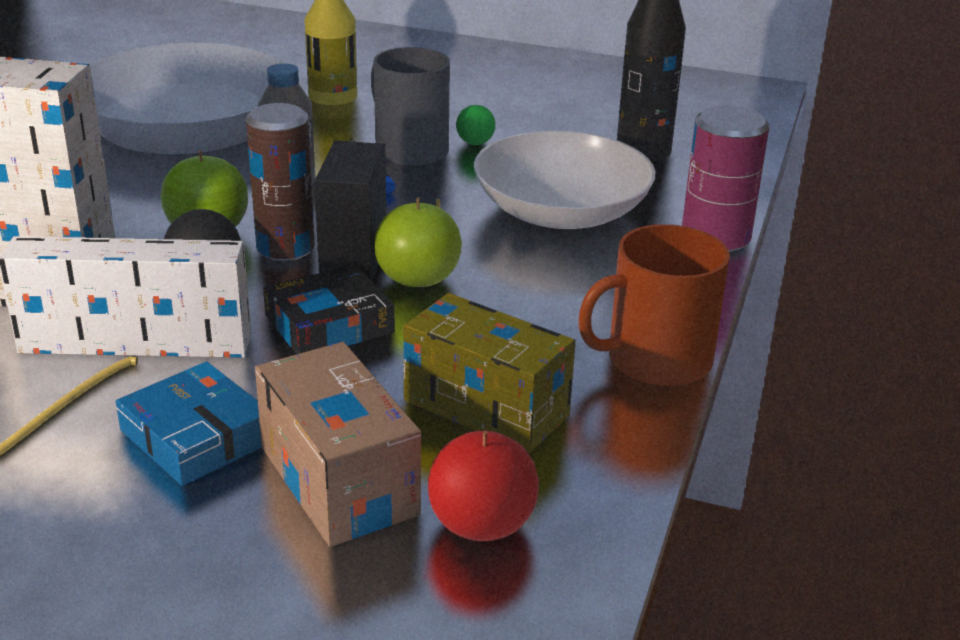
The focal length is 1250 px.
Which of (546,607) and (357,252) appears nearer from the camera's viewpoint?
(546,607)

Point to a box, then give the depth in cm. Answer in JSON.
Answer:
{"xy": [339, 442], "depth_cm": 79.1}

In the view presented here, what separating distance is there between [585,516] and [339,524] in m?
0.167

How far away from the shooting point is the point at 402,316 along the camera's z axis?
41.56 inches

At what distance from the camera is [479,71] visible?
60.57 inches

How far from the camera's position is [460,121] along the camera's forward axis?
1.333m

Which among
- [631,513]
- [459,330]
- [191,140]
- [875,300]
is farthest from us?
[875,300]

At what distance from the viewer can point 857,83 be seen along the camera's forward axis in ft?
11.160

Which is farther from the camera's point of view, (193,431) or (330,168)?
(330,168)

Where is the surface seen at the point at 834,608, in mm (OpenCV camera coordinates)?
(489, 398, 1726)

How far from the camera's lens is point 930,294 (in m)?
2.455

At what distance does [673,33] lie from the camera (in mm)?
1259

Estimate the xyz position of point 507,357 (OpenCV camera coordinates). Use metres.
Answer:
(0.019, 0.026, 0.884)

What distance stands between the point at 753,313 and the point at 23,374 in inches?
41.22

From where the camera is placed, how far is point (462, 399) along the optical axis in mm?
916

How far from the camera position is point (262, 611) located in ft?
2.511

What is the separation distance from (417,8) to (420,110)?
0.425 meters

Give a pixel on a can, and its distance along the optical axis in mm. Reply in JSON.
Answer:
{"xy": [281, 181], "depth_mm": 1082}

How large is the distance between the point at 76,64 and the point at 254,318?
24.6cm
